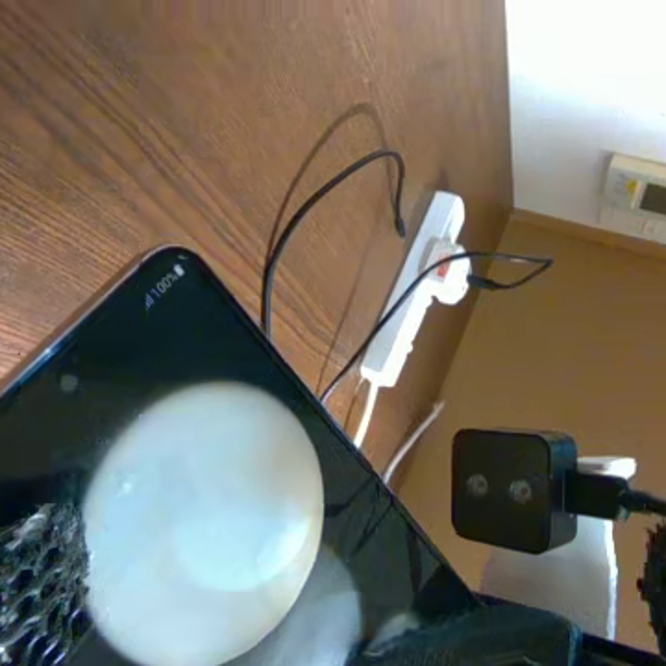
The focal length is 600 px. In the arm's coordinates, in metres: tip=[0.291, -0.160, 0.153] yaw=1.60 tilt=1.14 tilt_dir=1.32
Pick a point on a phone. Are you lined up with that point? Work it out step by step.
Phone: pixel (163, 335)
Spot straight below the gripper: (152, 448)
Gap right in the image: about 0.014 m
Gap up in the image: about 0.014 m
Image right, in the arm's axes = (cos(yaw), sin(yaw)) = (cos(1.60), sin(1.60)) = (-0.029, 1.000)
Image up, in the arm's axes = (-sin(yaw), cos(yaw)) = (-1.000, -0.029)
Move = gap right * image right + gap up * image up = 0.014 * (-0.029, 1.000) + 0.014 * (-1.000, -0.029) = (-0.014, 0.014) m
New position = tip + move = (0.291, -0.160) + (-0.014, 0.014) = (0.277, -0.146) m
Distance to move = sqrt((-0.014)^2 + 0.014^2) = 0.01980 m
Lined up (within 0.02 m)? 0.01980 < 0.02, so yes
